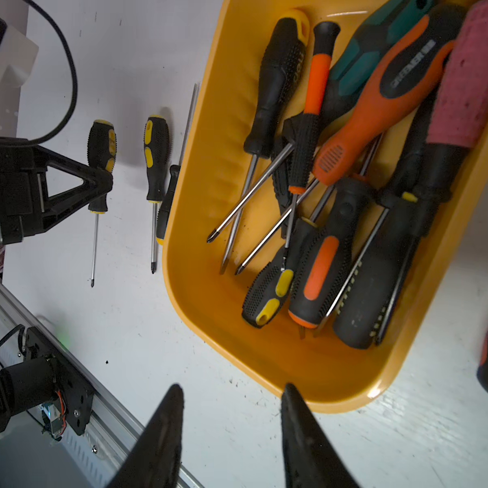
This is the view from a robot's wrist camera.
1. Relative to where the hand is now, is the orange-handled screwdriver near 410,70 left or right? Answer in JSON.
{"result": "right"}
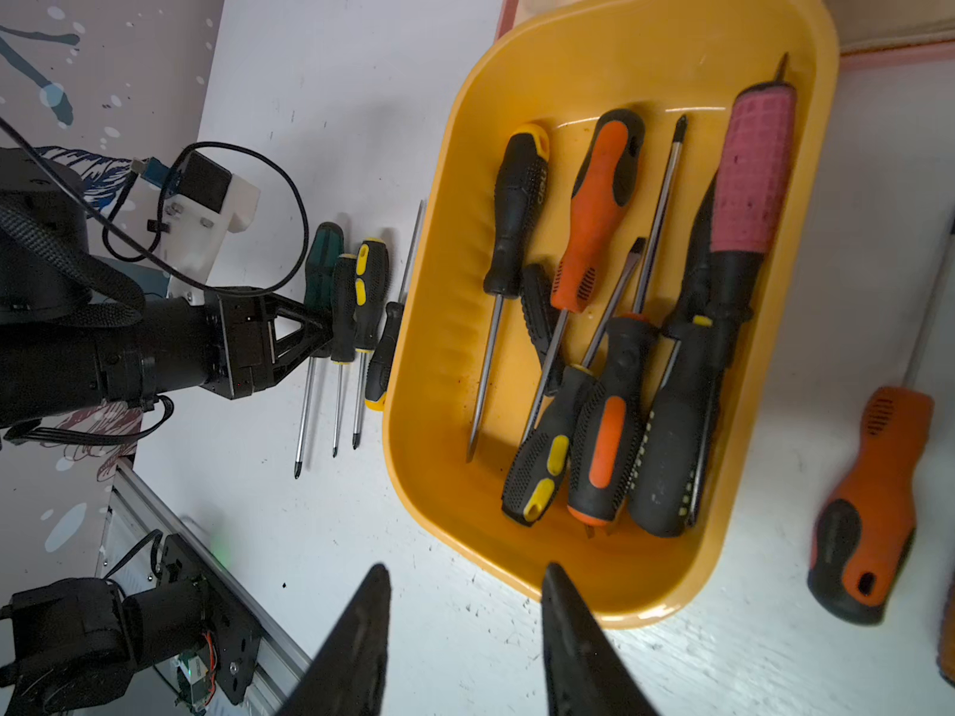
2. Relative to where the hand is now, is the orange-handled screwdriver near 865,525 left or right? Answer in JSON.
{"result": "right"}
